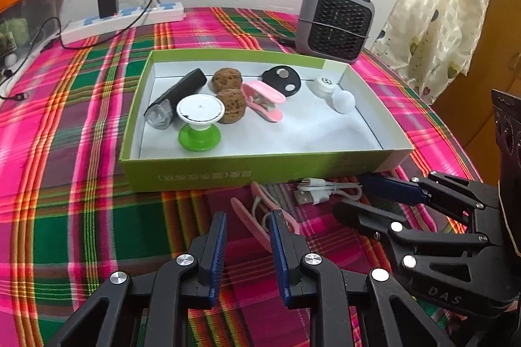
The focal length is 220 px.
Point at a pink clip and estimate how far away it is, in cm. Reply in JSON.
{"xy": [262, 98], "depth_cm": 19.7}
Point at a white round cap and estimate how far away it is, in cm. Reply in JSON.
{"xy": [198, 111], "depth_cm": 14.9}
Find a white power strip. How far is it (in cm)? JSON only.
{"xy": [80, 30], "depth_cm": 27.1}
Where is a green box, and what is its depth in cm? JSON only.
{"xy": [154, 163], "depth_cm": 11.8}
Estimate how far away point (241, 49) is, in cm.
21.7
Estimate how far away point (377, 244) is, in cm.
14.5
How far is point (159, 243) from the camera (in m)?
0.124
